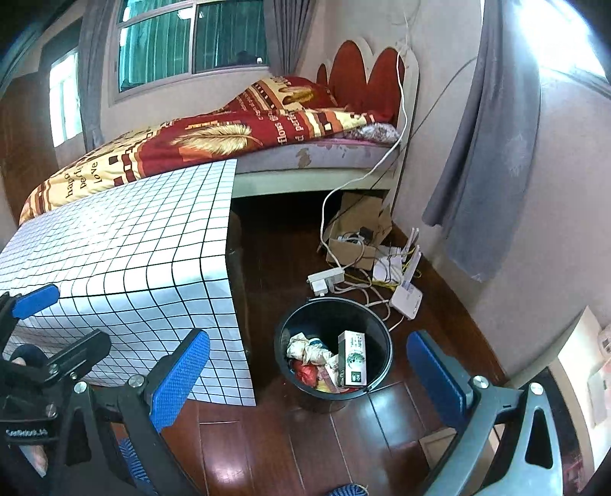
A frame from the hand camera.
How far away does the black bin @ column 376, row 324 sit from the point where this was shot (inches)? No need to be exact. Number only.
19
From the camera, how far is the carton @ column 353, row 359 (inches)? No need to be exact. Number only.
19
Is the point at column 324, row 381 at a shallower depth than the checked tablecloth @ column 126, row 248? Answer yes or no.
No
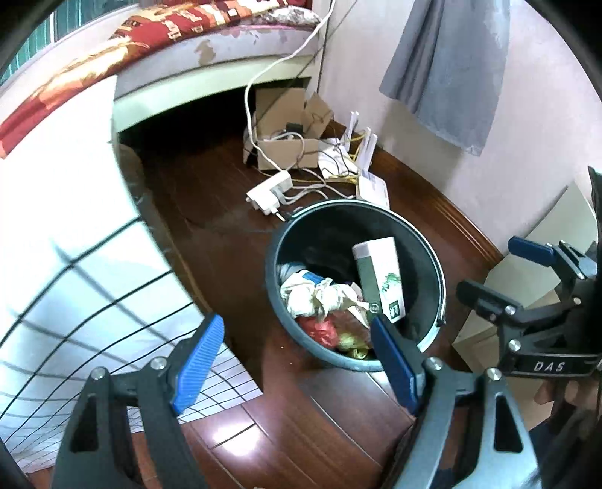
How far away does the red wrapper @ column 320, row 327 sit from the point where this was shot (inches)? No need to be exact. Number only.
13
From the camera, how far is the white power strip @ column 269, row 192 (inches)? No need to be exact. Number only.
24
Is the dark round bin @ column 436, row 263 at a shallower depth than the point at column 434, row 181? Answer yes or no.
Yes
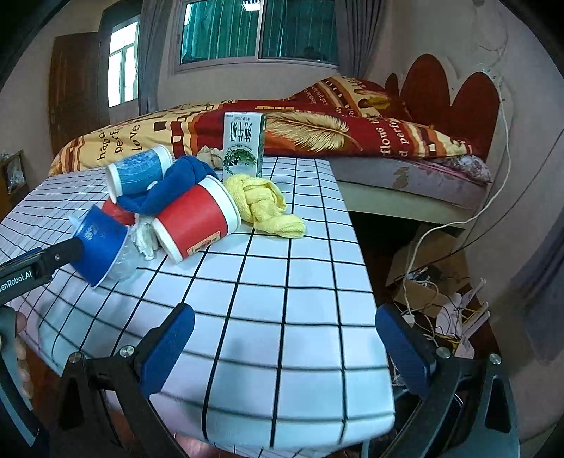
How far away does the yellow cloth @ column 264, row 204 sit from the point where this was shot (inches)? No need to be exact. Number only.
10
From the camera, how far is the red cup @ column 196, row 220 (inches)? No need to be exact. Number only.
8
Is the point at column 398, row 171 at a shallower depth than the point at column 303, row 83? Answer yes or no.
Yes
